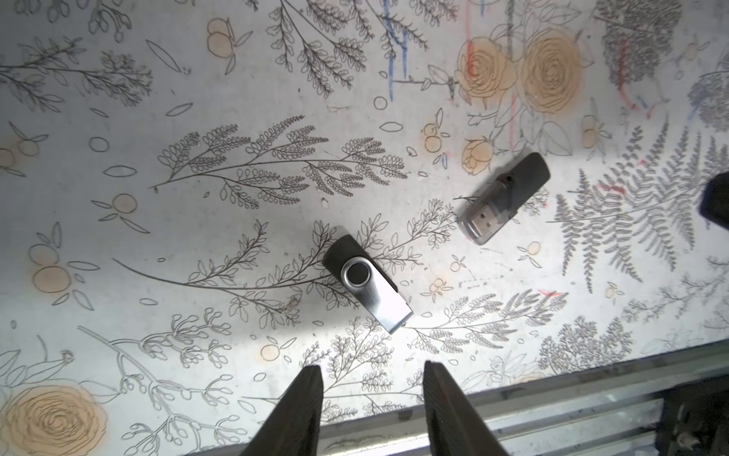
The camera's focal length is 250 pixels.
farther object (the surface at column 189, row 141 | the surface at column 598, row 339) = the surface at column 598, row 339
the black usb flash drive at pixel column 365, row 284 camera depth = 13cm
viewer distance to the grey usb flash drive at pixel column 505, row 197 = 13cm
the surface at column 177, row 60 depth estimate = 10cm
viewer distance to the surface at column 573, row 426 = 19cm
